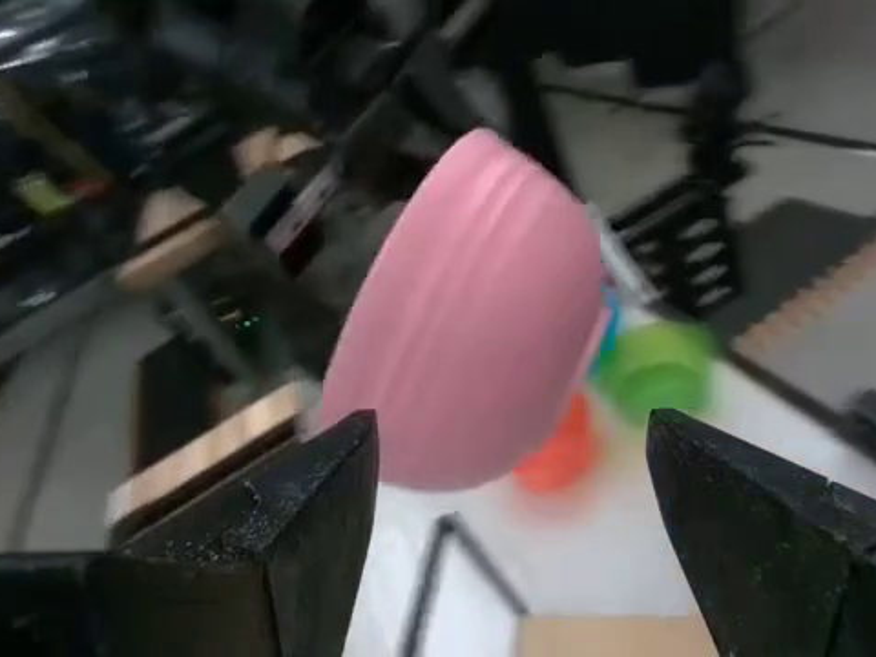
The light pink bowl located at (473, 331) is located 7cm from the end effector's fingertips.
